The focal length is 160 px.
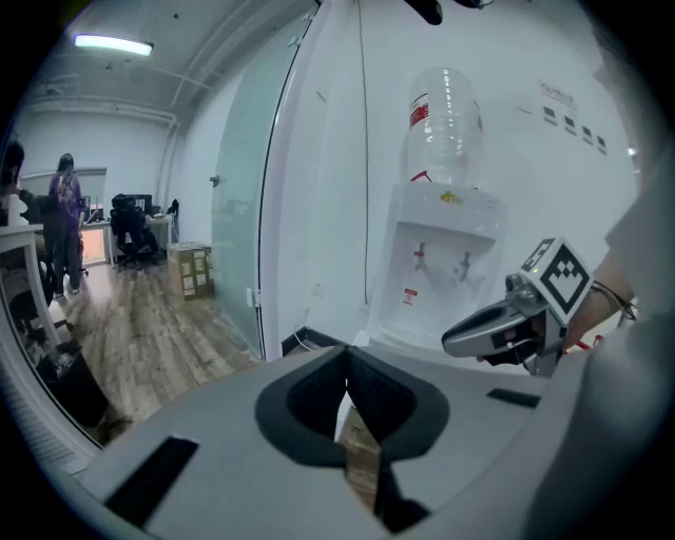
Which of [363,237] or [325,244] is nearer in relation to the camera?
[363,237]

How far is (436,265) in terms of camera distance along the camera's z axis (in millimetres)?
378

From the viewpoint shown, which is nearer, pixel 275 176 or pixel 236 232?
pixel 275 176

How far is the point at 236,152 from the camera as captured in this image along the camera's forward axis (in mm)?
697

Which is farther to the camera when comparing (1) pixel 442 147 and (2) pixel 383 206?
(2) pixel 383 206

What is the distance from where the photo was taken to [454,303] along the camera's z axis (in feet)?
1.20

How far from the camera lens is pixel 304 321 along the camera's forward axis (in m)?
0.93

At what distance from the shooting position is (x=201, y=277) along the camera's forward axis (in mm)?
1258

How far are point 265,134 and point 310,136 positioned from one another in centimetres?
22.4

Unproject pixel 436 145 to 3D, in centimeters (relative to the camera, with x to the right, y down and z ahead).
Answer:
(27.2, -35.1, 34.2)

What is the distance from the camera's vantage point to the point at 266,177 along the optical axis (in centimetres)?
53.8

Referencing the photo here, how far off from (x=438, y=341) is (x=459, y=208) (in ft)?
1.13

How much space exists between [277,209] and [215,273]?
955 mm

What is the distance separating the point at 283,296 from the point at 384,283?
0.52 meters

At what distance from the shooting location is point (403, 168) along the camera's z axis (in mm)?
570

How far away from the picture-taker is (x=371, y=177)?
0.64 m

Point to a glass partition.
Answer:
[248,210]

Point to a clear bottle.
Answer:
[444, 122]

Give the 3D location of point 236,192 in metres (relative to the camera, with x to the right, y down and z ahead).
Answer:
(-0.531, -0.397, 0.695)
